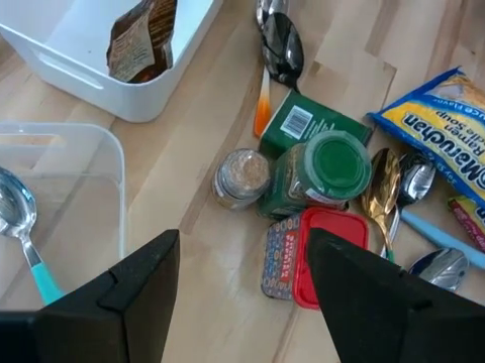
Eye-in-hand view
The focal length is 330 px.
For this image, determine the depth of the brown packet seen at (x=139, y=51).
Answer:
240 millimetres
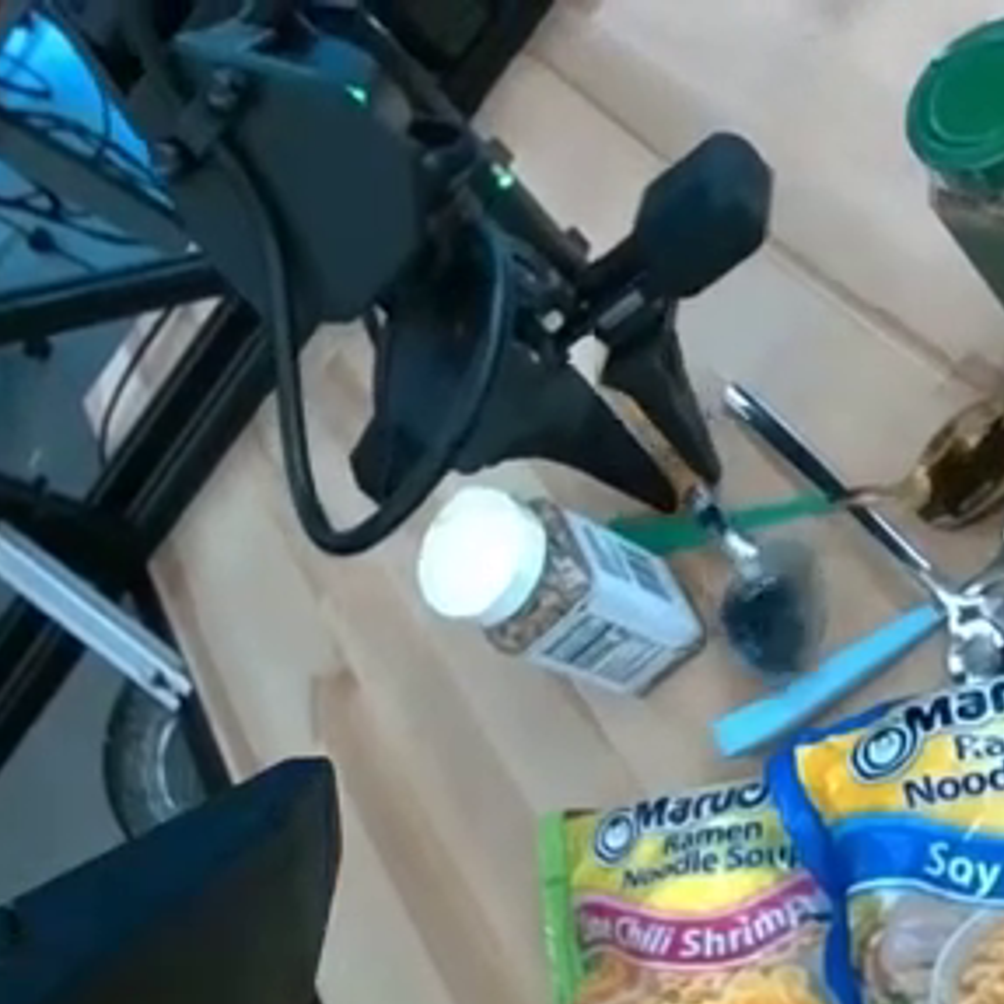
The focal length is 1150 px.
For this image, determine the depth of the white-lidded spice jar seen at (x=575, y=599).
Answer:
376 millimetres
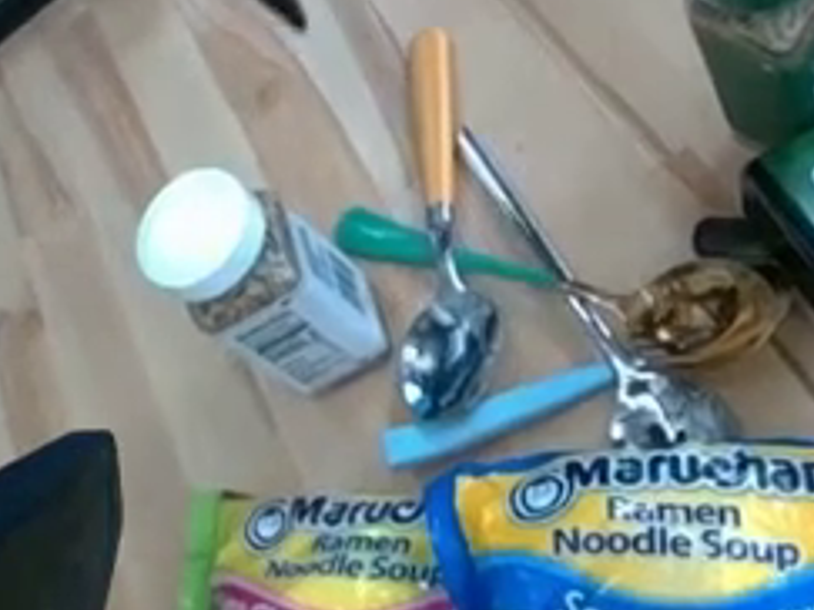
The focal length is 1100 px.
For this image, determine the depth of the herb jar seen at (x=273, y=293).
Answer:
373 millimetres
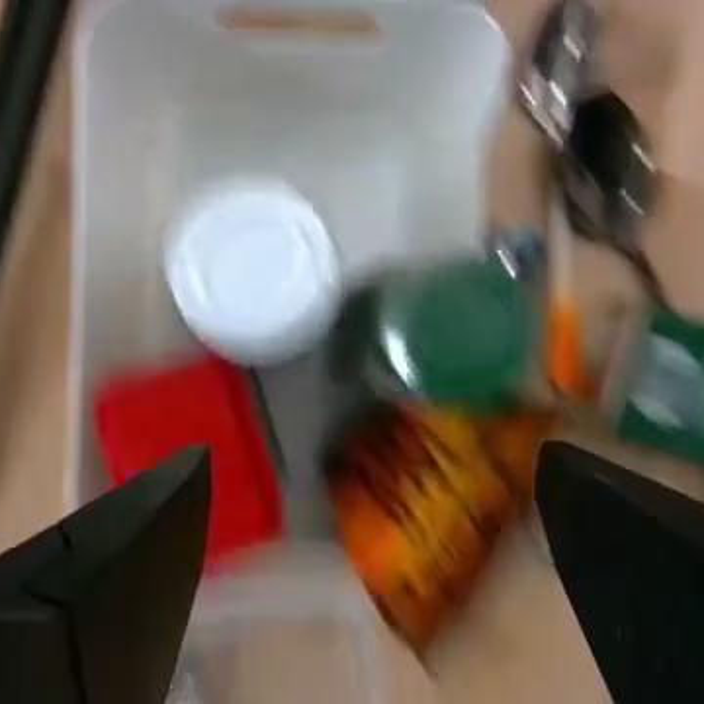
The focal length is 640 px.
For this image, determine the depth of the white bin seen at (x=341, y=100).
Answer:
281 millimetres
